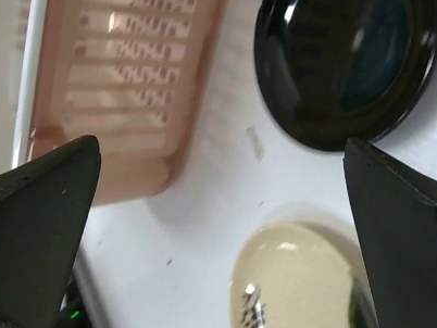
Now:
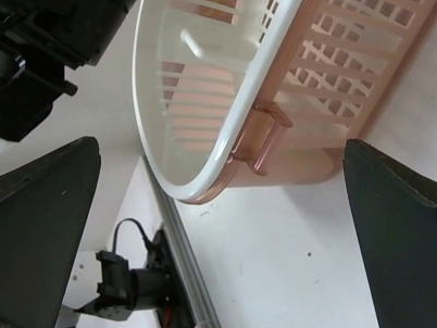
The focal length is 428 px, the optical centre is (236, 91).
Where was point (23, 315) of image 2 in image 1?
on the gripper
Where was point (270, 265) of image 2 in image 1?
[146, 281]
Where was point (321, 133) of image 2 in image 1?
[132, 146]
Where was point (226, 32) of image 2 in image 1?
hidden
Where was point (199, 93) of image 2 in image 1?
hidden
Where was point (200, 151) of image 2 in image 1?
hidden
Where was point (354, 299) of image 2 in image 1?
[201, 296]
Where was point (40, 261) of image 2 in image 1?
on the gripper
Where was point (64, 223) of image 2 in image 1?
on the gripper
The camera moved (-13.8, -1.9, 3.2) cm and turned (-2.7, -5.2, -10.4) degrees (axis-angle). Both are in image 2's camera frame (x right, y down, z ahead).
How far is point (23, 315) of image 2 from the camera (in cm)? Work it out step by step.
In image 1: it moves with the camera, so can't triangulate
Depth ≈ 9.7 cm
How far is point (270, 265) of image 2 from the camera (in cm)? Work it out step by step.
In image 1: (146, 281)
Lens distortion: small
Corrected for the turn = (146, 281) rotated by (2.7, 5.2, 10.4) degrees = (157, 239)
Shift in x = 157 - 270 = -113 px
Pixels from centre = 157 - 236 = -79 px
Depth = (focal length · move right - pixels from centre · move ahead) / shift = (428 · (-13.8) - (-79) · 3.2) / (-113) = (-5906.4 - (-252.8)) / (-113) = -5653.6 / (-113) = 50.0 cm
